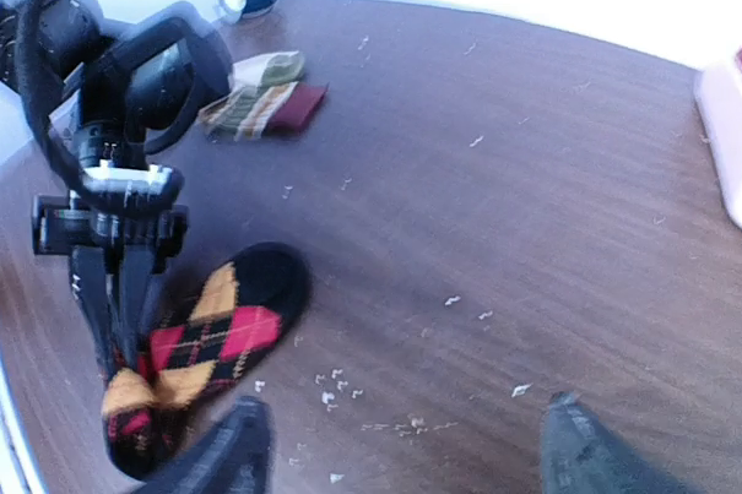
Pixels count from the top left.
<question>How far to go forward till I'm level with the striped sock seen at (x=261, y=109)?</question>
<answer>around 34.4 cm</answer>
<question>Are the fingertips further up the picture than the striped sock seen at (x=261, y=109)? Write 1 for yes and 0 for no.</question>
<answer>0</answer>
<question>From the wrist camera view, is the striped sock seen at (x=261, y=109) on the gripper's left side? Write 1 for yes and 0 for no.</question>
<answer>1</answer>
